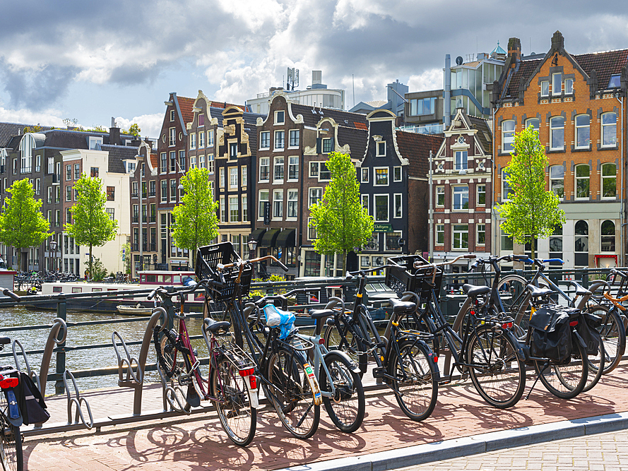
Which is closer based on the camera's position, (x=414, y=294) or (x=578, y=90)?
(x=414, y=294)

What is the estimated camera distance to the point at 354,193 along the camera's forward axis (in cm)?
3991

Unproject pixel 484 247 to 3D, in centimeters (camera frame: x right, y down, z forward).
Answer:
(897, 63, 4071)

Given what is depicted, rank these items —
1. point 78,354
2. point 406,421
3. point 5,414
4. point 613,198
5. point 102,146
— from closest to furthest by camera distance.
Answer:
point 5,414, point 406,421, point 78,354, point 613,198, point 102,146

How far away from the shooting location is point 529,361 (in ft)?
23.4

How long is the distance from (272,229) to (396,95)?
3053cm

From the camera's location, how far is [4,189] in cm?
7319

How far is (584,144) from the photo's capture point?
1497 inches

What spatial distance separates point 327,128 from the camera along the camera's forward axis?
4768 centimetres

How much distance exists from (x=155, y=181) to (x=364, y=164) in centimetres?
1988

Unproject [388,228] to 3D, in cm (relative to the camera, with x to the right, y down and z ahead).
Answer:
(425, -40, 4397)

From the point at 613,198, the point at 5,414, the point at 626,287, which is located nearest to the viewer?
the point at 5,414

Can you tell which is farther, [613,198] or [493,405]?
[613,198]

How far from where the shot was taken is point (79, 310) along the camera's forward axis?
124 ft

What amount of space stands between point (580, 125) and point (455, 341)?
111ft

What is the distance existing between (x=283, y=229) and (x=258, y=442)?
42.8 metres

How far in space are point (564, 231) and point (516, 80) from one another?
8467 millimetres

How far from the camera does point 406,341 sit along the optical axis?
670cm

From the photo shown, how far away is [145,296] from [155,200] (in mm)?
51637

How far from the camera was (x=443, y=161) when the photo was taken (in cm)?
4221

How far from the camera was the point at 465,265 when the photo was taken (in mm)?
40416

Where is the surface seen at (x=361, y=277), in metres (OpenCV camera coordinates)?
(0.47, 0.41, 7.65)

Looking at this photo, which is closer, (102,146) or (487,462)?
(487,462)
